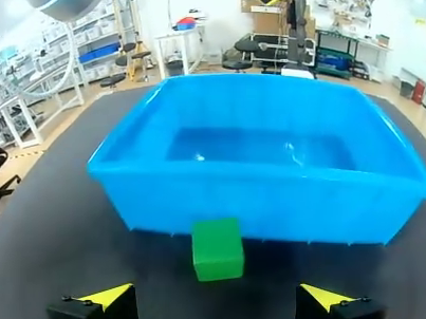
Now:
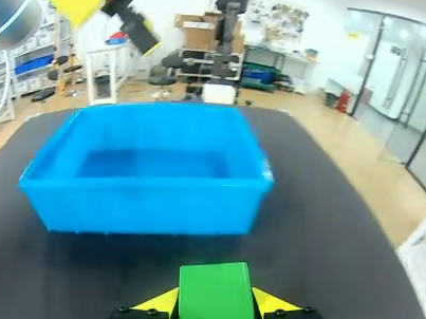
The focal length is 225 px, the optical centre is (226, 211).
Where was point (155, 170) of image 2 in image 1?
[264, 154]
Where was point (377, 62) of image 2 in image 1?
out of view
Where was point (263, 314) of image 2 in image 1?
on the gripper
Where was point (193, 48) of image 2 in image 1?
[265, 32]
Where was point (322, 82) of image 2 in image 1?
[396, 71]
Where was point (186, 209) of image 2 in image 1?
[328, 212]
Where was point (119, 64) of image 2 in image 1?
[190, 50]
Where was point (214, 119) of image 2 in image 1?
[331, 97]
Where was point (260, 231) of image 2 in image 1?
[393, 242]
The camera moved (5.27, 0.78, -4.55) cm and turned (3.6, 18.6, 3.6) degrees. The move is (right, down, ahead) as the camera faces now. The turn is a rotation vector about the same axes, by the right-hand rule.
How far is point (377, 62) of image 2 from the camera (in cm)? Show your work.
Same point in image 1: out of view, so can't triangulate
Estimated depth: about 219.3 cm
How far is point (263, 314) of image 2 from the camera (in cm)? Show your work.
Same point in image 1: it moves with the camera, so can't triangulate
Estimated depth: about 8.1 cm
